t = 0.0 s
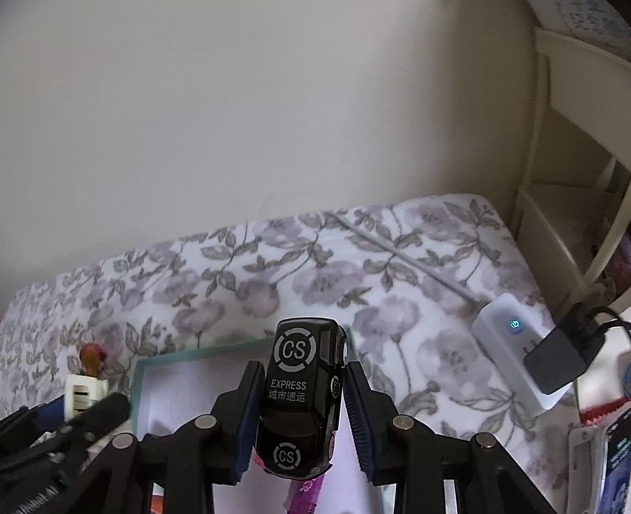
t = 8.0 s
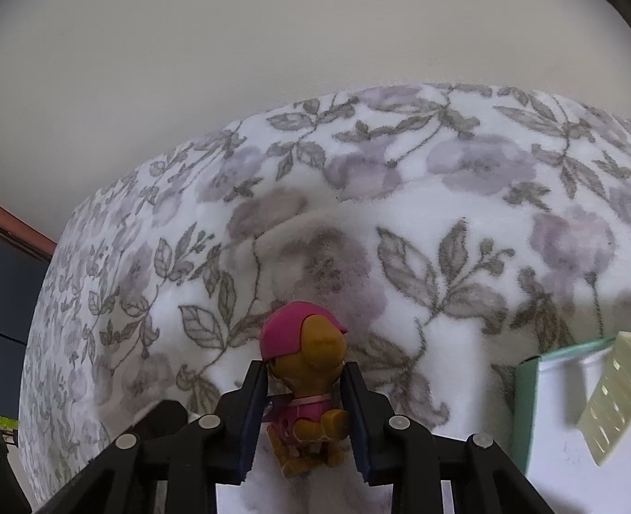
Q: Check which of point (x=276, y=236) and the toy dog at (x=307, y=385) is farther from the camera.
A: point (x=276, y=236)
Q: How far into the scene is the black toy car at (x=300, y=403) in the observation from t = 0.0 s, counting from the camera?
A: approx. 9.5 cm
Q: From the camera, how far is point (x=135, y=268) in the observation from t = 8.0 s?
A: approx. 25.0 cm
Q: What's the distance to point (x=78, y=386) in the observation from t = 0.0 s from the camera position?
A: approx. 12.2 cm
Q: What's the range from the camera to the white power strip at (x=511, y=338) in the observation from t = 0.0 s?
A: approx. 19.7 cm
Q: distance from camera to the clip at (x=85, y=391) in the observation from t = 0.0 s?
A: approx. 12.3 cm
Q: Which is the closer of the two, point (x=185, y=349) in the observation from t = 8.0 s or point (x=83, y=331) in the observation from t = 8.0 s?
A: point (x=185, y=349) in the observation from t = 8.0 s
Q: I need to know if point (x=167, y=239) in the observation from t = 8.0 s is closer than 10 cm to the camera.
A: no
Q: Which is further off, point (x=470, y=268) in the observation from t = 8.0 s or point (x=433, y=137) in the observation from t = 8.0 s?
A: point (x=433, y=137) in the observation from t = 8.0 s
